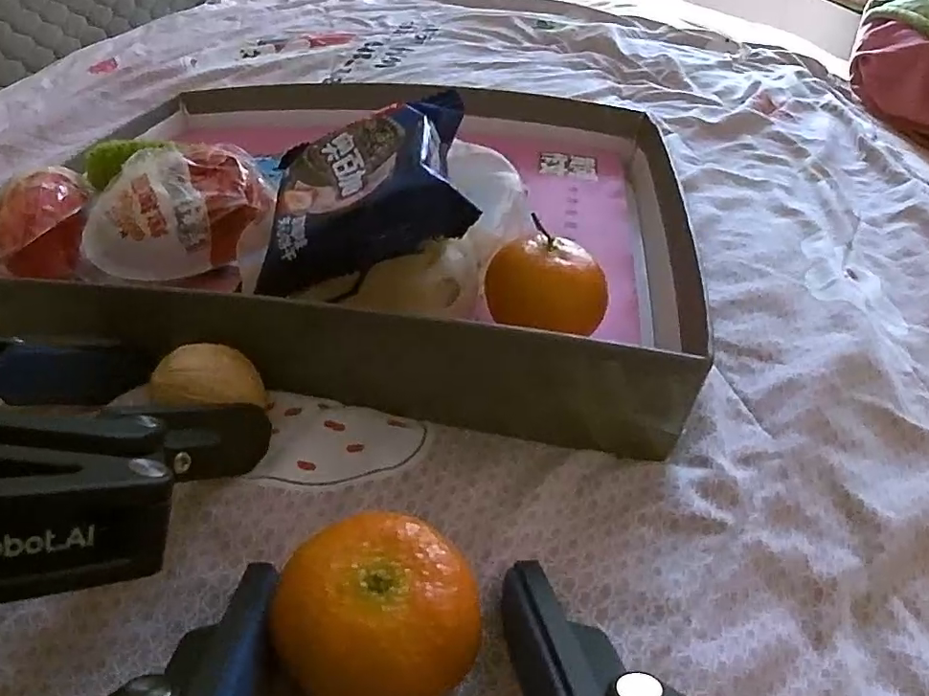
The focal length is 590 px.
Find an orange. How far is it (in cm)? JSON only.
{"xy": [373, 615], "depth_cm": 9.5}
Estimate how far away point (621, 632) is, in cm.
11.8
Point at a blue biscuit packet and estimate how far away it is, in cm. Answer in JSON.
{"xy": [367, 195], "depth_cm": 15.0}
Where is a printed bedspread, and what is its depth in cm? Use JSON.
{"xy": [878, 527], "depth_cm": 13.1}
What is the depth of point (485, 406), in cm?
16.1
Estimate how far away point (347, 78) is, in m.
0.418
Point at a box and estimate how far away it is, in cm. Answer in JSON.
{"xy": [623, 398], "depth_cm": 14.7}
